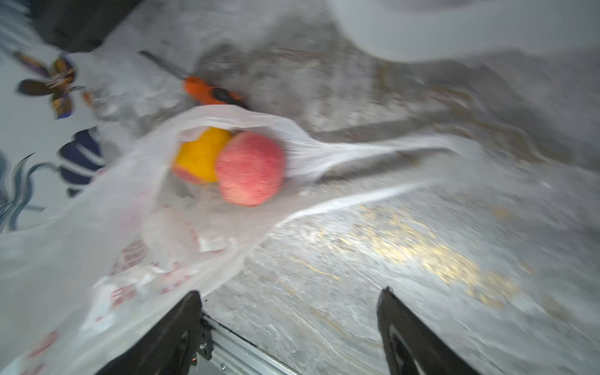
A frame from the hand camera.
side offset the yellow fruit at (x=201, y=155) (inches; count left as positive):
4
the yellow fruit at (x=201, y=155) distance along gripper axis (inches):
6
